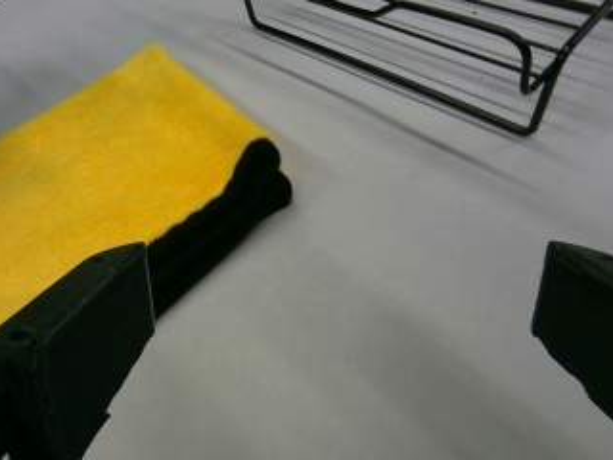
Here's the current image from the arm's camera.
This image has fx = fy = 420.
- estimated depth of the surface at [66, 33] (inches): 13
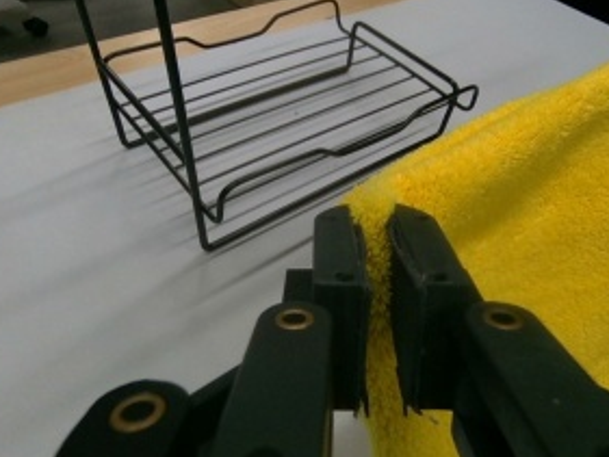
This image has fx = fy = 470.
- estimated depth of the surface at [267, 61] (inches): 16
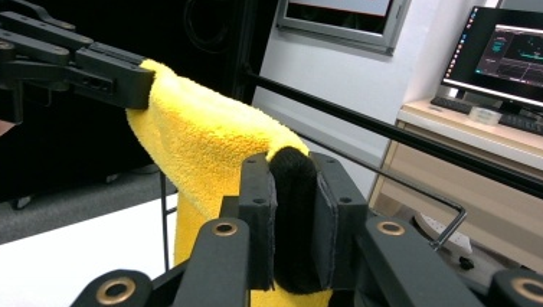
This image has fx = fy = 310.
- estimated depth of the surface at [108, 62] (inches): 6
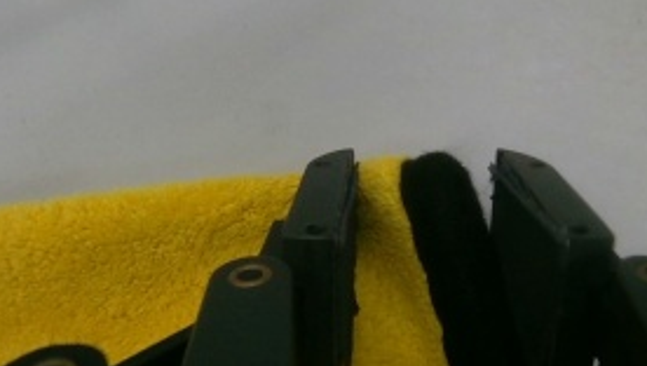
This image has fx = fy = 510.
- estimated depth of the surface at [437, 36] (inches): 5
